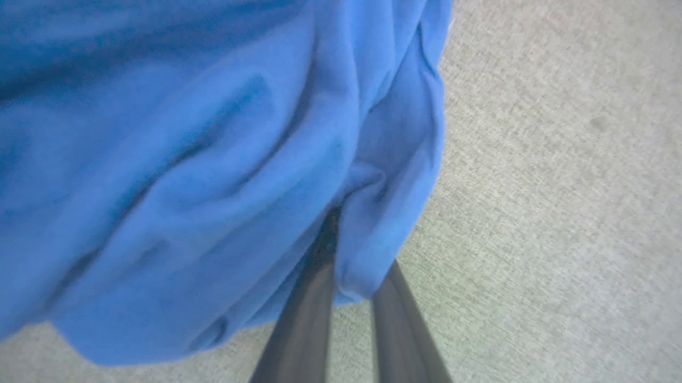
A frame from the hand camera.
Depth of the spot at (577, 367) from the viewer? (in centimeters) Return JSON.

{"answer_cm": 11.0}

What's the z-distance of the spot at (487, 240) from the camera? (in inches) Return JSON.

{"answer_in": 4.1}

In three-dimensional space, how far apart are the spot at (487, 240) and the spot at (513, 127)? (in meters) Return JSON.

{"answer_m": 0.047}

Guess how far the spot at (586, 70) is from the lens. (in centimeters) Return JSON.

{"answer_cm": 10.9}

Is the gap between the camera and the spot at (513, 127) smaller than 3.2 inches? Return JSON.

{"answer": false}

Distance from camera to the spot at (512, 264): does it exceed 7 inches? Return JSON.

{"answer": false}

